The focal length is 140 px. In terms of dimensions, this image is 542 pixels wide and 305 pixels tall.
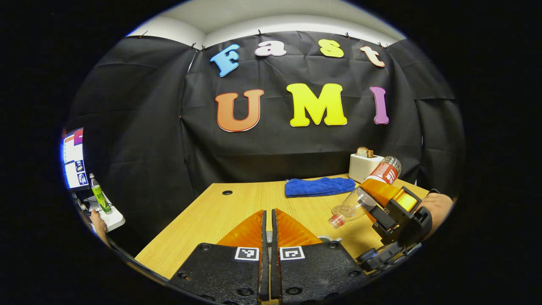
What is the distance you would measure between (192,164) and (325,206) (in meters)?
0.790

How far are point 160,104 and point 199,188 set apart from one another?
2.169ft

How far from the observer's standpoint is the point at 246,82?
0.741 m

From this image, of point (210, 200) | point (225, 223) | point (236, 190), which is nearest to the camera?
point (225, 223)

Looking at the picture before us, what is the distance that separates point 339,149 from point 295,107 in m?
0.370

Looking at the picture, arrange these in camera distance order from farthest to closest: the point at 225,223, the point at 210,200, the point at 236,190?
1. the point at 236,190
2. the point at 210,200
3. the point at 225,223

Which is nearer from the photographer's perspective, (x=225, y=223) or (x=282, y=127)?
(x=225, y=223)

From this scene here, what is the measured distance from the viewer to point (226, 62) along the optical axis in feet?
2.405

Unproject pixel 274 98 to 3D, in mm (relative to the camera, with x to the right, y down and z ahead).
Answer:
(28, -369, 726)

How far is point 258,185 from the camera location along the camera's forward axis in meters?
0.719

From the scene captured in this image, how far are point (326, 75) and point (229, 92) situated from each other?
62.8 centimetres

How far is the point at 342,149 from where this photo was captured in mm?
707

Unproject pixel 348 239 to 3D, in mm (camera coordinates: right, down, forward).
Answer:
(211, 260, 247)

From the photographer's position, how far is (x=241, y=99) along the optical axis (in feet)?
2.453

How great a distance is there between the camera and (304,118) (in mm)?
714

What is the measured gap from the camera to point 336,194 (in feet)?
1.774

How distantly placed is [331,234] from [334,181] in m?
0.365

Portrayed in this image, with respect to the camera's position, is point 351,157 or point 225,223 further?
point 351,157

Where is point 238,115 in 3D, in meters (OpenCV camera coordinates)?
(-0.185, -0.262, 0.748)

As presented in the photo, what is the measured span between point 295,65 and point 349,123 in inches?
20.98

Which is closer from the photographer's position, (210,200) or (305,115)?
(210,200)

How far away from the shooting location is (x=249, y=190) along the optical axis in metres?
0.660

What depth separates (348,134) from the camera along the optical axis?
2.263 feet
